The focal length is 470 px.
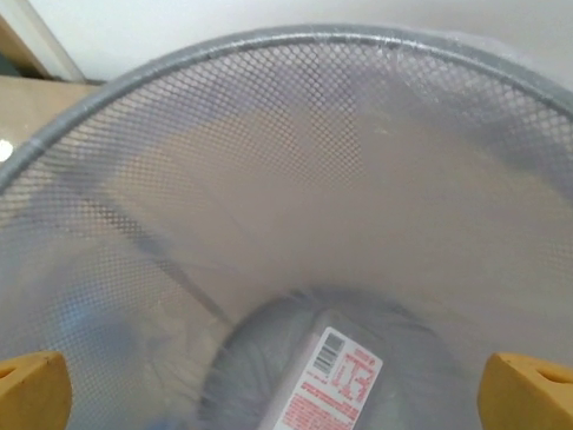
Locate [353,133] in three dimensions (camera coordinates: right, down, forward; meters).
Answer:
(0.031, -0.038, 0.217)

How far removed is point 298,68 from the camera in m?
0.196

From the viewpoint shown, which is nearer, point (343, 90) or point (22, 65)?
point (343, 90)

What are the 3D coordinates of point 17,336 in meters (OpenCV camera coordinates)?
(-0.115, 0.052, 0.194)

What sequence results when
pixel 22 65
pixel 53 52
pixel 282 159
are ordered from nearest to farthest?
pixel 282 159 → pixel 53 52 → pixel 22 65

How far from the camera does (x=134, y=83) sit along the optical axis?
0.191m

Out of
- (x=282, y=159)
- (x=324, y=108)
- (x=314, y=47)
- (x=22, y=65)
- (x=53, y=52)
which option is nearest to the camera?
(x=314, y=47)

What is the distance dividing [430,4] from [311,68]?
0.250 m

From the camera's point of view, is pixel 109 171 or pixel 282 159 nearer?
pixel 109 171

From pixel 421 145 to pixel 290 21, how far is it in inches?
11.75

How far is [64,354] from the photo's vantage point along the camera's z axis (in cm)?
22.2

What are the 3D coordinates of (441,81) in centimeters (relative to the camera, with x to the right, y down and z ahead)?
(5.9, -5.1, 17.7)

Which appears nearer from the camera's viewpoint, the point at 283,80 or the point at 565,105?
the point at 565,105

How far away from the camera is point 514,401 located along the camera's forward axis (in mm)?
83

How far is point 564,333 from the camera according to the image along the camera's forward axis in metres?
0.191

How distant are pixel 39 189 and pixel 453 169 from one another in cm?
17.6

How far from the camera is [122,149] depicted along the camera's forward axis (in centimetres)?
20.8

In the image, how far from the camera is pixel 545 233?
0.590ft

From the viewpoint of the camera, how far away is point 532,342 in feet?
0.694

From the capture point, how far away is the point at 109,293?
9.63 inches

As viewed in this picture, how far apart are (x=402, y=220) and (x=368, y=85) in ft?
0.272

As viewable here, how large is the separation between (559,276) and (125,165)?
18.9 cm

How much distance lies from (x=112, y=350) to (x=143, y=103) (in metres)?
0.140
